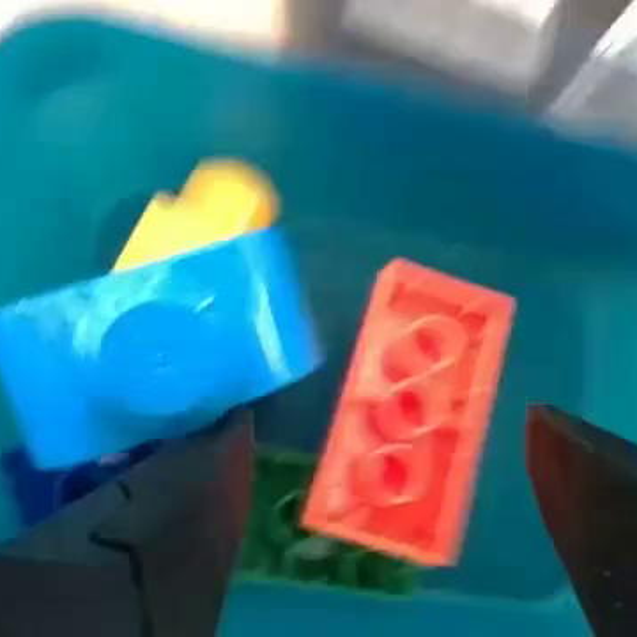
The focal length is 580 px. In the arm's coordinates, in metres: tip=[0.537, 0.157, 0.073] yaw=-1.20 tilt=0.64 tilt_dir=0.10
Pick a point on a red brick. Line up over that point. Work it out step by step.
Red brick: pixel (407, 425)
Spot straight below the gripper: (360, 432)
Gap right in the image ≈ 0.011 m
Gap up in the image ≈ 0.002 m
Image right, in the arm's axes = (cos(yaw), sin(yaw)) = (cos(-1.20), sin(-1.20)) = (0.362, -0.932)
Image up, in the arm's axes = (-sin(yaw), cos(yaw)) = (0.932, 0.362)
Move = gap right × image right + gap up × image up = 0.011 × (0.362, -0.932) + 0.002 × (0.932, 0.362) = (0.006, -0.010) m
New position = tip + move = (0.537, 0.157) + (0.006, -0.010) = (0.543, 0.147) m
Length of the move = √(0.006² + (-0.010)²) = 0.012 m
Lined up before moving (within 0.02 m)? 0.012 < 0.02, so yes
